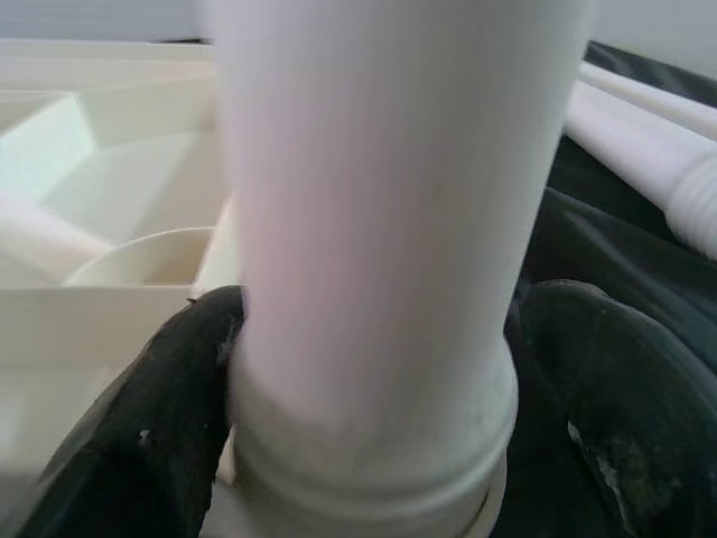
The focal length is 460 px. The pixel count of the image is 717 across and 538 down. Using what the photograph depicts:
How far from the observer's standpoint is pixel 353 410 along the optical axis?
60 mm

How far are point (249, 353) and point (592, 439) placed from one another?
5.7 cm

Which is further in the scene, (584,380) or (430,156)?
(584,380)

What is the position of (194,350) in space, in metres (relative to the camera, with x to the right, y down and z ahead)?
(-0.026, 0.014, 0.071)

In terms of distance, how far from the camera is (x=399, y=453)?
6.2 cm

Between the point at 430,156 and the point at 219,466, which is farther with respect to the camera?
the point at 219,466

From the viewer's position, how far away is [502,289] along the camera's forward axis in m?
0.063

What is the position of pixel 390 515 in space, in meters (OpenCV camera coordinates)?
(0.004, 0.034, 0.062)

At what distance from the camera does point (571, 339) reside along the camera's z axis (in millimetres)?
80

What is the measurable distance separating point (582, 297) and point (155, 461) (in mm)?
72

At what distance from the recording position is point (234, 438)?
0.249ft

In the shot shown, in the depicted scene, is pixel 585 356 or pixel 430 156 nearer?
pixel 430 156

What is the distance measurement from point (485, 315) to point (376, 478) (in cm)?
2.6

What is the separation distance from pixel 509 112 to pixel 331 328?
3.2 centimetres

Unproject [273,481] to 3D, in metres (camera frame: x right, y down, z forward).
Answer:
(-0.013, 0.033, 0.068)

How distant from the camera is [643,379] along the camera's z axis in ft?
0.217

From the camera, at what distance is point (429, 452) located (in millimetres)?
63

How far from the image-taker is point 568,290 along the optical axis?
0.085 meters

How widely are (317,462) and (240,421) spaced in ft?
0.056

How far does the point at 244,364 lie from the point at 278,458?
0.59 inches

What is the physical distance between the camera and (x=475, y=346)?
6.1 cm
